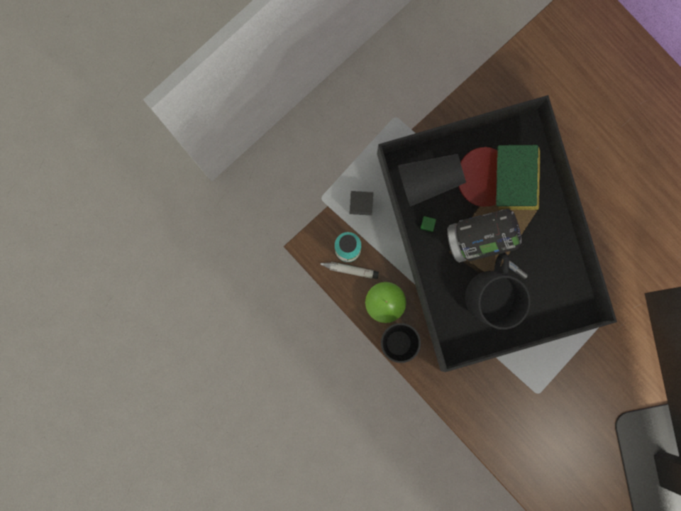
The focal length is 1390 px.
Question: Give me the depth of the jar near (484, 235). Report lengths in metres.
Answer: 2.31

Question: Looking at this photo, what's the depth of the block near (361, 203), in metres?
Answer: 2.41

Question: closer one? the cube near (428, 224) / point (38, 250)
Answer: cube near (428, 224)

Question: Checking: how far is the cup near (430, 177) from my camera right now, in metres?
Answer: 2.32

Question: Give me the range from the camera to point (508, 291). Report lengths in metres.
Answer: 2.40

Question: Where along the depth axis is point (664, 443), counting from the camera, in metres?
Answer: 2.43

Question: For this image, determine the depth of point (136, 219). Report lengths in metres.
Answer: 3.23

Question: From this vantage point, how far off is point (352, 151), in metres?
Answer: 3.24

